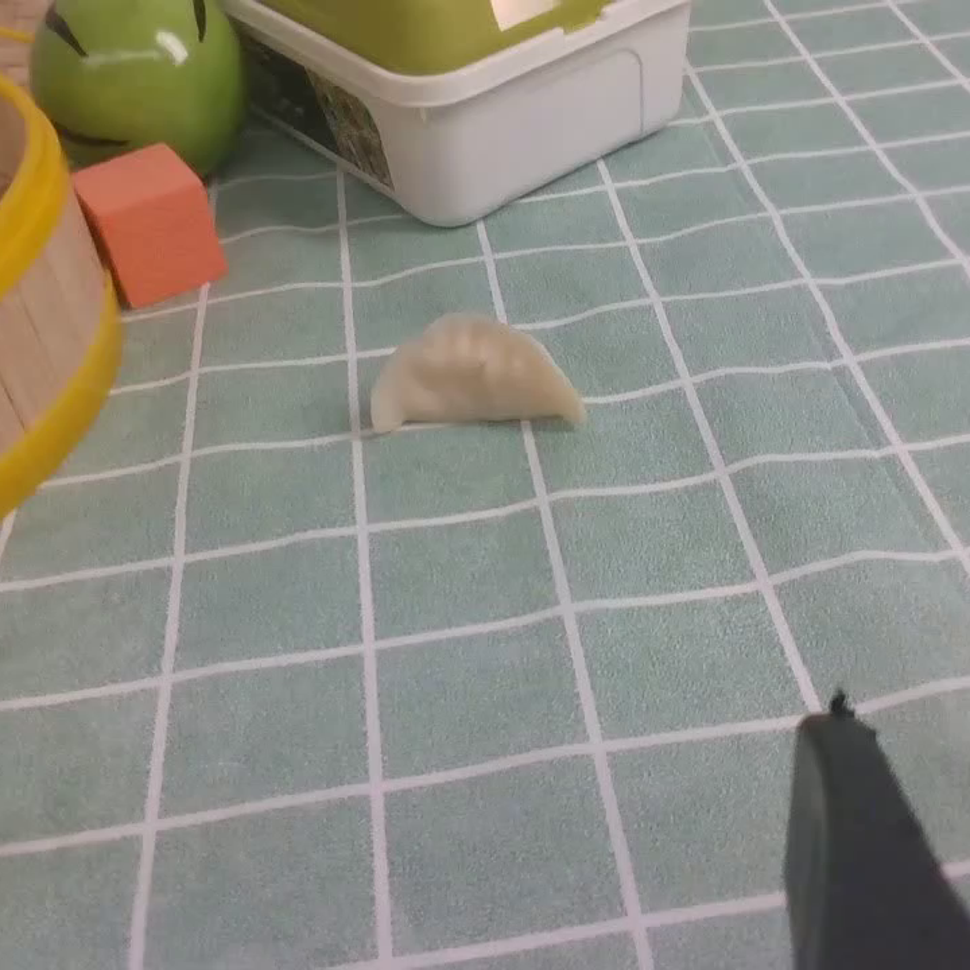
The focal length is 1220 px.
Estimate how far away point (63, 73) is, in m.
0.412
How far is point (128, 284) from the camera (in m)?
0.398
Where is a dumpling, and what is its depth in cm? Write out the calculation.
Position in the image: (469, 372)
Edges: (380, 374), (556, 367)
Size in pixels = sqrt((556 - 380)**2 + (374 - 367)**2) = 176 px
Physical size ~ 4.9 cm
Distance from the camera = focal length * physical size / size in pixels = 1220 * 4.9 / 176 = 34.0 cm
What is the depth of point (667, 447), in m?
0.327
